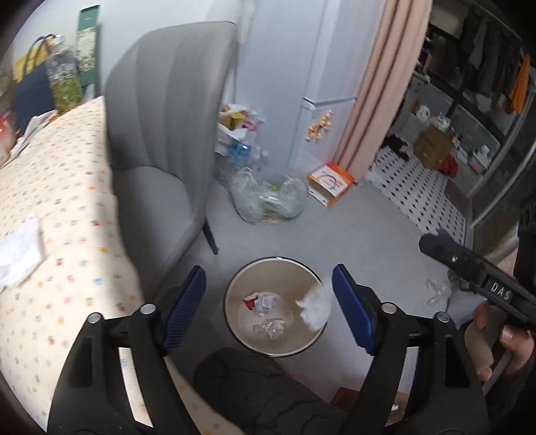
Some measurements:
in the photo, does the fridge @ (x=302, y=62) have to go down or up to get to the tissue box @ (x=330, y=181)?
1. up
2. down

2

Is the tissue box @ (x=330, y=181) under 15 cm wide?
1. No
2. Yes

1

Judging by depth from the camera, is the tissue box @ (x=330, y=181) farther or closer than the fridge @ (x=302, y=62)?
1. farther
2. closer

1

